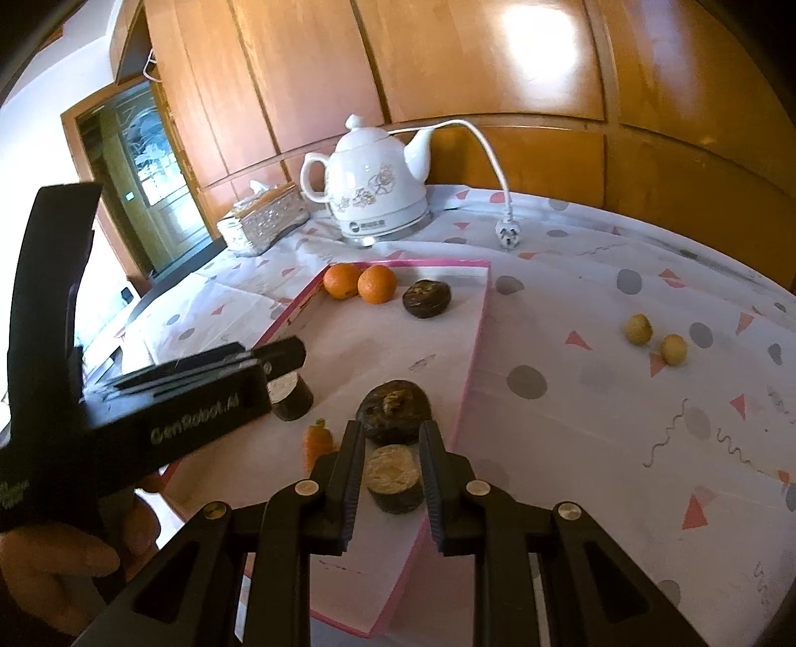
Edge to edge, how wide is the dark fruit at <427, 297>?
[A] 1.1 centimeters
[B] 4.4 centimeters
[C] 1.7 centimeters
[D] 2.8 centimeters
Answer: B
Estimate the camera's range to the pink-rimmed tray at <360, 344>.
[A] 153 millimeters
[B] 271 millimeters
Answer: B
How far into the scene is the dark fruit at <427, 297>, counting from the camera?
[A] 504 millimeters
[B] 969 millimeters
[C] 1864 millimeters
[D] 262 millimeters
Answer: D
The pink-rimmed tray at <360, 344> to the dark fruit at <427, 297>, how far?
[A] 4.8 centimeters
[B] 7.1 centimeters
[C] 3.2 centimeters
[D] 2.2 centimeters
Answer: B
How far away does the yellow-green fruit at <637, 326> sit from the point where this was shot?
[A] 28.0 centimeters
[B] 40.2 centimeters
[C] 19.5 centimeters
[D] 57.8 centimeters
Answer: C
